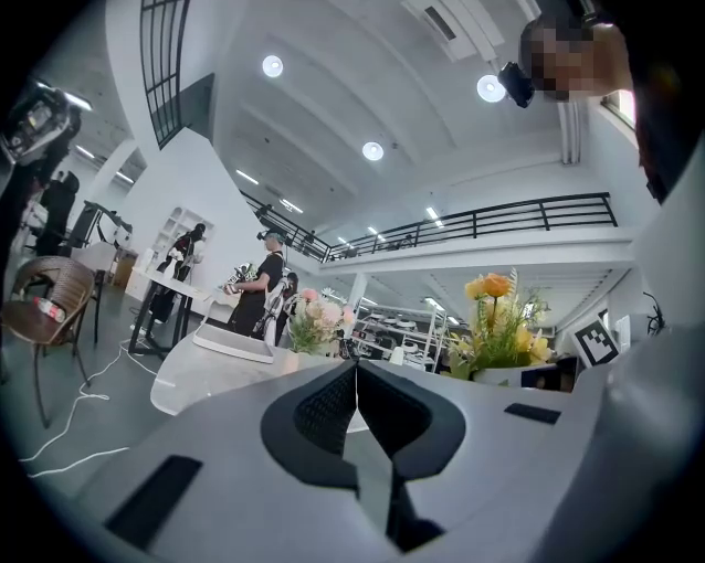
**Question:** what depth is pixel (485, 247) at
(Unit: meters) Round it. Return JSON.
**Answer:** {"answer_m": 2.29}

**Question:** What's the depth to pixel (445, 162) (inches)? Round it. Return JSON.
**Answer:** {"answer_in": 153}

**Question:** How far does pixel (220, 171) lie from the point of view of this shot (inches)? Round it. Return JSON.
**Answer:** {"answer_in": 107}

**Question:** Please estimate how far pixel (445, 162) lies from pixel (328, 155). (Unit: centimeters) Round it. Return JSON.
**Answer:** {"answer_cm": 392}

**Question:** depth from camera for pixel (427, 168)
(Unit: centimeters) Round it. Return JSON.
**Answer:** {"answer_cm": 433}

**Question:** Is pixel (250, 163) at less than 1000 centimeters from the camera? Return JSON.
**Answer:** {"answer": true}

